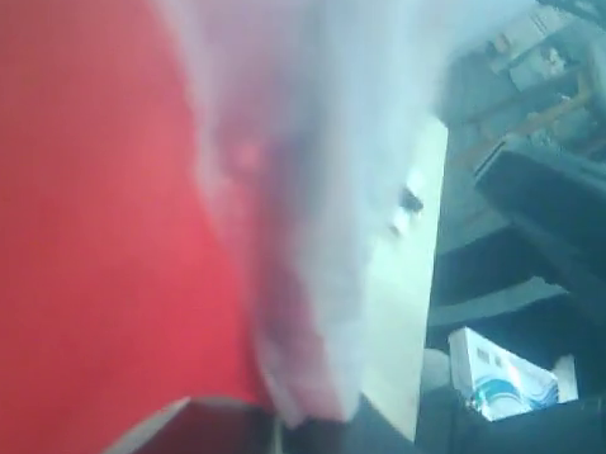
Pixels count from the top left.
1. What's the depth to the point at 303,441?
The point at 303,441 is at a depth of 3.0 inches.
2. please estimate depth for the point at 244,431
Seen from the camera, the point at 244,431 lies at a depth of 3.0 inches.
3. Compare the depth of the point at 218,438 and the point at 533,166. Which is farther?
Depth comparison of the point at 218,438 and the point at 533,166: the farther is the point at 533,166.
